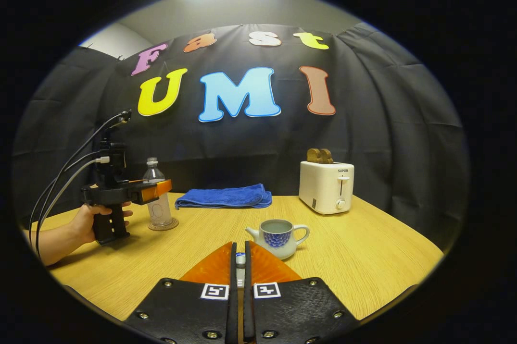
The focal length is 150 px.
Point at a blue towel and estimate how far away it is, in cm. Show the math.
Pixel: (249, 196)
Edges: (180, 197), (271, 195)
Size in the image = √((271 - 180)² + (197 - 195)²) = 91 px
Real size ≈ 34.5 cm
Depth = focal length · real size / size in the image = 150 · 34.5 / 91 = 56.9 cm
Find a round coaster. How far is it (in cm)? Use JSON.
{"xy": [172, 224], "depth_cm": 37.0}
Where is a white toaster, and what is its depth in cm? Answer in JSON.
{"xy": [326, 178], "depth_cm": 37.3}
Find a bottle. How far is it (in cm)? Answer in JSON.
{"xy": [157, 205], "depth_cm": 34.2}
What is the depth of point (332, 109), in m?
0.548
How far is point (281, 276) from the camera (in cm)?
7.8
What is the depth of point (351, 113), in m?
0.531
